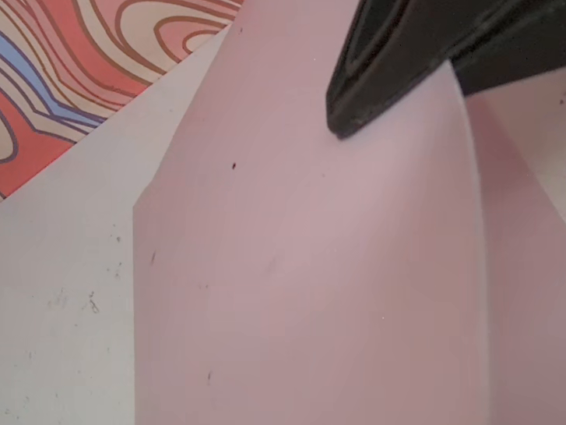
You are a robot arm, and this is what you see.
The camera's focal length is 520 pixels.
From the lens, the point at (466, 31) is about 95 millimeters away.
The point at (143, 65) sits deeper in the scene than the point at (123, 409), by 250 millimeters.
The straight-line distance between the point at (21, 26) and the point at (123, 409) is 357 millimeters.
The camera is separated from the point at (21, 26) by 530 millimeters.
